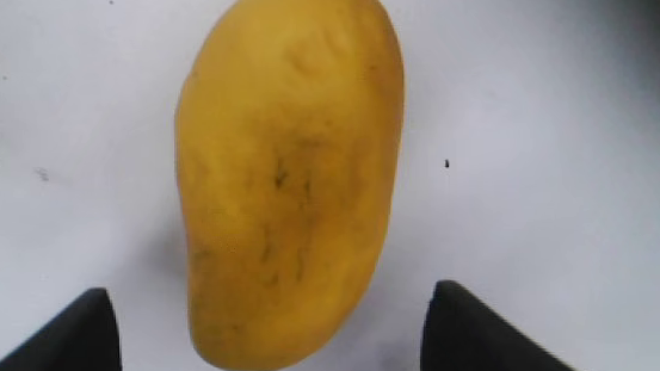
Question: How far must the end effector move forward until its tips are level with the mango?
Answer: 3.5 cm.

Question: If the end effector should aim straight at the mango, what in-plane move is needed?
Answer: Right: 0.4 cm / up: 2.8 cm.

